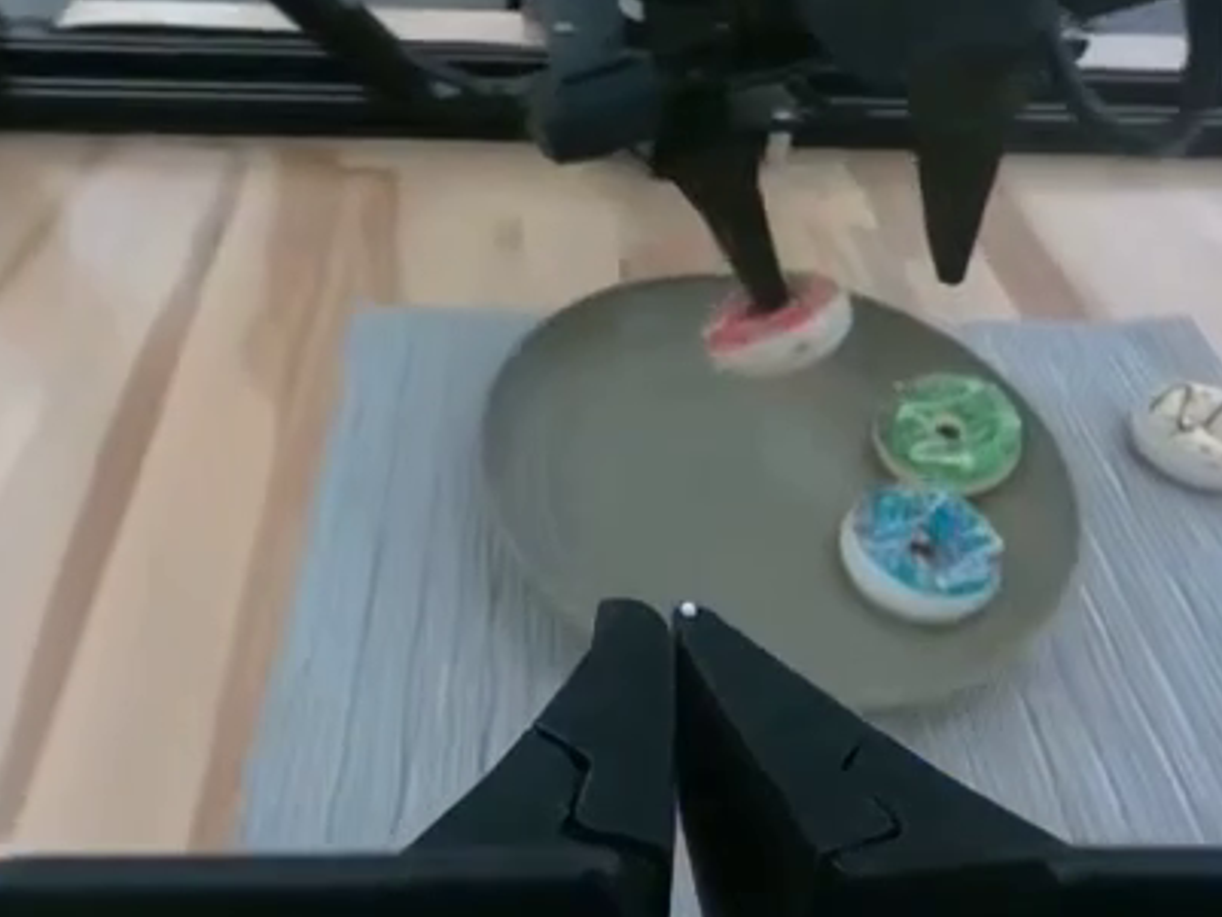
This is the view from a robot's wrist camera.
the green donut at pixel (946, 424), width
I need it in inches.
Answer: 1.9
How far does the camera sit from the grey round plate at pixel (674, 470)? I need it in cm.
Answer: 34.4
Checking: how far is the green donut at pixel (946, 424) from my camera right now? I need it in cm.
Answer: 34.9
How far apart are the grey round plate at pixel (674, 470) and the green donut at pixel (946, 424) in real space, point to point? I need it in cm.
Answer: 9.8
